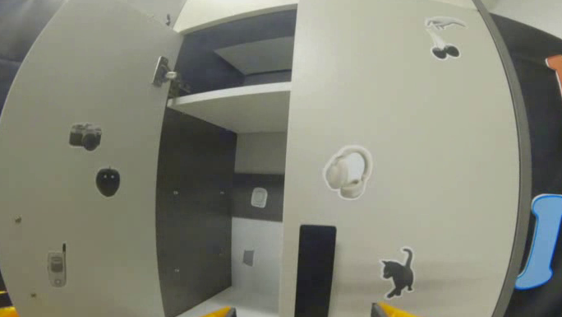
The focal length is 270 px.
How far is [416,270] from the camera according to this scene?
0.214m

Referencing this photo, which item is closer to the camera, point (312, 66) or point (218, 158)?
point (312, 66)

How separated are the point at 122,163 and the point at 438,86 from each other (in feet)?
1.390

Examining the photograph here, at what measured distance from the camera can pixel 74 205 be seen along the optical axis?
0.254 m

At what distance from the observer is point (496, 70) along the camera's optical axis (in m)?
0.219

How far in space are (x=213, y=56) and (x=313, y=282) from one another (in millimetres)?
534

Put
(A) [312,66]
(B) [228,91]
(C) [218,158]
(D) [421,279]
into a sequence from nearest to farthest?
(D) [421,279] → (A) [312,66] → (B) [228,91] → (C) [218,158]

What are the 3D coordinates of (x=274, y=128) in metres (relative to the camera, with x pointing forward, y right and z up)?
(0.580, -0.014, 0.077)

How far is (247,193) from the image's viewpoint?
24.83 inches

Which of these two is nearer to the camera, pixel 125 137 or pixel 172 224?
pixel 125 137

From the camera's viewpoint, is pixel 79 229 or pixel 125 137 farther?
pixel 125 137

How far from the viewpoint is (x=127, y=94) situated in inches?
13.38

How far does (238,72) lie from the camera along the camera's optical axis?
0.635 m

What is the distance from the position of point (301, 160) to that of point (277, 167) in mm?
359

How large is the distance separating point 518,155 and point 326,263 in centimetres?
24.9

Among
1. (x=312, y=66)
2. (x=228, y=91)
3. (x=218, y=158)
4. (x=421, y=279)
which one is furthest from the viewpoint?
(x=218, y=158)

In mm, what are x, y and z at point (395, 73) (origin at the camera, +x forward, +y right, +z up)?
(257, 123, 111)

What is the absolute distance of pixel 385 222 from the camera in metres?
0.233

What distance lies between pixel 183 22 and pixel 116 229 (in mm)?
435

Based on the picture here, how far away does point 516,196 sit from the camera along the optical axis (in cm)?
18.9

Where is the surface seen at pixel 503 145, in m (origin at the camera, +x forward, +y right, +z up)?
(0.205, 0.233, 0.028)

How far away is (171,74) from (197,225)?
33.8 centimetres

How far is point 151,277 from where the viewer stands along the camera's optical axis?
0.364 metres
